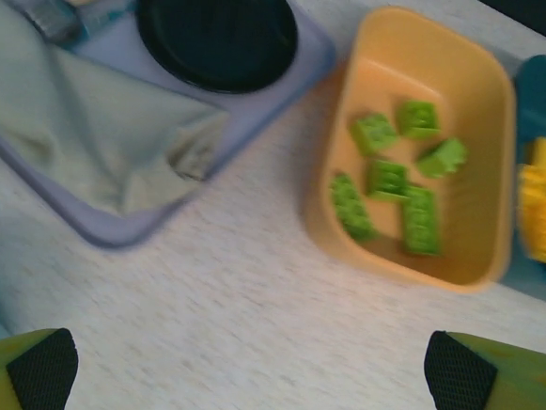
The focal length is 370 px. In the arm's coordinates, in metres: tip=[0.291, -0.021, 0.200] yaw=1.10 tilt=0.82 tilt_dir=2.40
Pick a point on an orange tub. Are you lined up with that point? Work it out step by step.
Orange tub: at (407, 56)
Spot straight below the gripper: (180, 338)
Offset right in the image ≈ 0.211 m
Offset up in the image ≈ 0.275 m
Image right, in the arm's axes = (cos(yaw), sin(yaw)) = (cos(1.10), sin(1.10)) = (0.454, 0.891)
Image up, in the arm's axes = (-sin(yaw), cos(yaw)) = (-0.891, 0.454)
Move = offset right × image right + offset up × image up = 0.211 × (0.454, 0.891) + 0.275 × (-0.891, 0.454) = (-0.149, 0.313) m
Goal = tip + move = (0.291, -0.021) + (-0.149, 0.313) = (0.142, 0.292) m
Distance to move = √((-0.149)² + 0.313²) = 0.347 m
Lined up (within 0.02 m)? 0.347 ≥ 0.02, so no
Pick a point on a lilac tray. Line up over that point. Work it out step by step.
Lilac tray: at (118, 49)
Spot straight below the gripper: (180, 338)
Offset right in the image ≈ -0.069 m
Offset up in the image ≈ 0.239 m
Image right, in the arm's axes = (cos(yaw), sin(yaw)) = (cos(1.10), sin(1.10)) = (0.454, 0.891)
Image up, in the arm's axes = (-sin(yaw), cos(yaw)) = (-0.891, 0.454)
Move = offset right × image right + offset up × image up = -0.069 × (0.454, 0.891) + 0.239 × (-0.891, 0.454) = (-0.244, 0.047) m
Goal = tip + move = (0.291, -0.021) + (-0.244, 0.047) = (0.047, 0.026) m
Distance to move = √((-0.244)² + 0.047²) = 0.248 m
Lined up before the move (within 0.02 m)? 0.248 ≥ 0.02, so no
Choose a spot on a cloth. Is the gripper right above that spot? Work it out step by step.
Cloth: at (127, 143)
Spot straight below the gripper: (180, 338)
Offset right in the image ≈ -0.051 m
Offset up in the image ≈ 0.141 m
Image right, in the arm's axes = (cos(yaw), sin(yaw)) = (cos(1.10), sin(1.10)) = (0.454, 0.891)
Image up, in the arm's axes = (-sin(yaw), cos(yaw)) = (-0.891, 0.454)
Move = offset right × image right + offset up × image up = -0.051 × (0.454, 0.891) + 0.141 × (-0.891, 0.454) = (-0.149, 0.019) m
Goal = tip + move = (0.291, -0.021) + (-0.149, 0.019) = (0.142, -0.002) m
Distance to move = √((-0.149)² + 0.019²) = 0.150 m
Lined up (within 0.02 m)? 0.150 ≥ 0.02, so no
